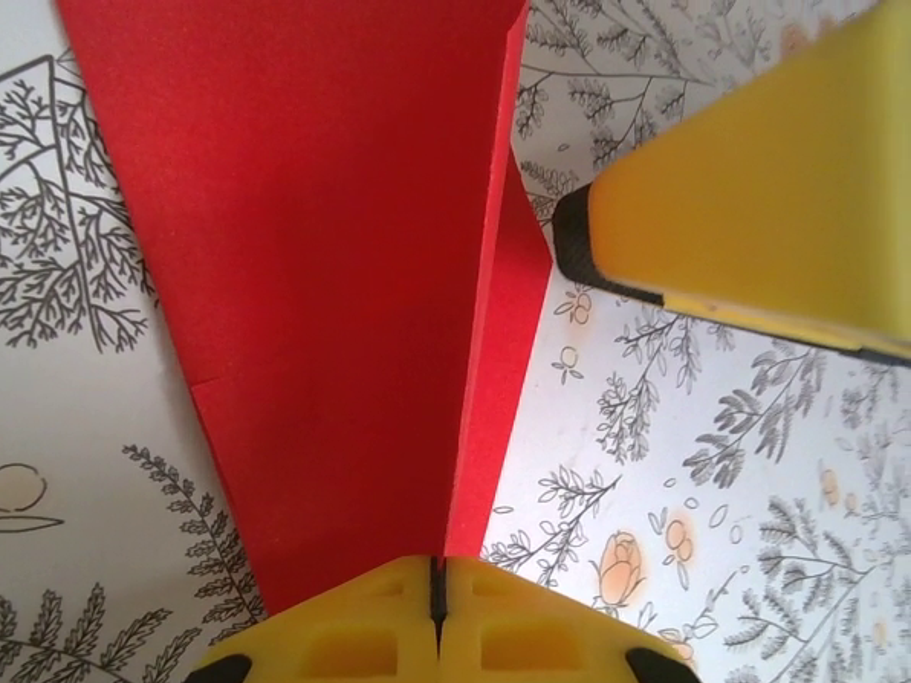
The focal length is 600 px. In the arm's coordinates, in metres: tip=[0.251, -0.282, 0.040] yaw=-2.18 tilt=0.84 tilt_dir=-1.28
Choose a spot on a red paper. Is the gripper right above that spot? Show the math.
Red paper: at (307, 152)
Where the gripper would land: (382, 570)
Gap right in the picture ≈ -0.016 m
Gap up in the picture ≈ 0.078 m
Picture right, in the arm's axes = (cos(yaw), sin(yaw)) = (cos(-2.18), sin(-2.18)) = (-0.572, -0.820)
Picture up, in the arm's axes = (-sin(yaw), cos(yaw)) = (0.820, -0.572)
Move = gap right × picture right + gap up × picture up = -0.016 × (-0.572, -0.820) + 0.078 × (0.820, -0.572) = (0.073, -0.031) m
Goal = tip + move = (0.251, -0.282) + (0.073, -0.031) = (0.324, -0.313) m
Length of the move = √(0.073² + (-0.031)²) = 0.079 m
Lined up (within 0.02 m)? 0.079 ≥ 0.02, so no
